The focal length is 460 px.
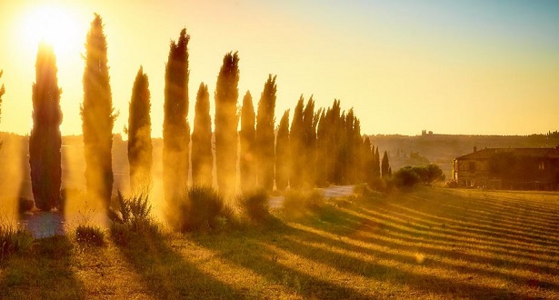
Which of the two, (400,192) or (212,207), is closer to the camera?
(212,207)

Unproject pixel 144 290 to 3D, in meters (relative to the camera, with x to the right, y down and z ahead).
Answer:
(-2.14, 2.24, 7.29)

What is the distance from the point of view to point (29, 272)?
8.03 m

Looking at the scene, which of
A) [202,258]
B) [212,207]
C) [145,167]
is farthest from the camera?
[145,167]

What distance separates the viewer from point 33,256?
30.2ft

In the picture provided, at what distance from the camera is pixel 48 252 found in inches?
378

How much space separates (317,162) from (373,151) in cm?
1562

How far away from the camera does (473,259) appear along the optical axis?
11.0 m

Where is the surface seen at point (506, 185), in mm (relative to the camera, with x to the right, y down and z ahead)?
(29464, 4538, 59375)

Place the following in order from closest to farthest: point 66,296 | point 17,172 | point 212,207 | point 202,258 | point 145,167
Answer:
point 66,296, point 202,258, point 212,207, point 145,167, point 17,172

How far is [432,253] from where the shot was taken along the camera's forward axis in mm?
11727

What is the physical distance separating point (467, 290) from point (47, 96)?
18659 millimetres

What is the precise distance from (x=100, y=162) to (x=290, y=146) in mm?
16984

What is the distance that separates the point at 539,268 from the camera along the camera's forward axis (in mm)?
10125

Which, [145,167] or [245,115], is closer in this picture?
[145,167]

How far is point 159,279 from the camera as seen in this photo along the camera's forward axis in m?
7.98

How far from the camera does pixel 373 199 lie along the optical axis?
27.1 metres

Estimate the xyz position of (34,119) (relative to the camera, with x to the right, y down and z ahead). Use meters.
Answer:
(-10.60, -1.32, 19.84)

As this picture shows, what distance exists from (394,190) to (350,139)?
14.7 m

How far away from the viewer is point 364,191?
28719 mm

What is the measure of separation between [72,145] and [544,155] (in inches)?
2768

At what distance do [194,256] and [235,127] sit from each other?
18.1 m

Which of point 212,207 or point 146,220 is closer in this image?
point 146,220
